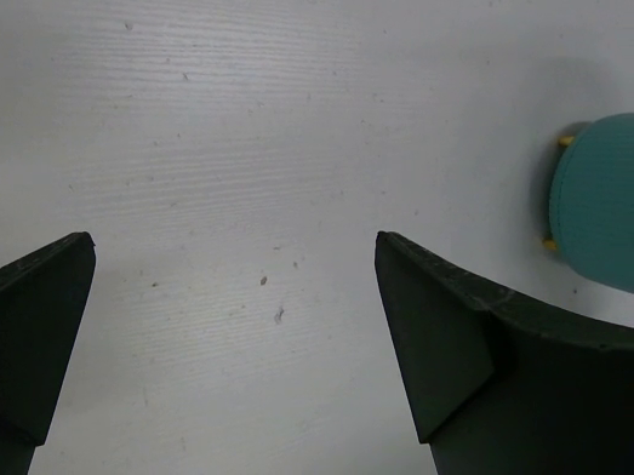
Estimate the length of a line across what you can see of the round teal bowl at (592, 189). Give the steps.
Real size ~ 12.4 cm
Edges: (591, 124), (591, 278)
Size in pixels = 278 - 124 = 154 px
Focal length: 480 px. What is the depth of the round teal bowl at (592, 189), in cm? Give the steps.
Depth = focal length * real size / size in pixels = 480 * 12.4 / 154 = 38.6 cm
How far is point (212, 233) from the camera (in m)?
0.290
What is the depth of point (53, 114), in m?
0.249
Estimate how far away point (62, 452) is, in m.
0.268
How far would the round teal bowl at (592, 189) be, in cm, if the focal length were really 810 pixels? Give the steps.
Depth = focal length * real size / size in pixels = 810 * 12.4 / 154 = 65.2 cm
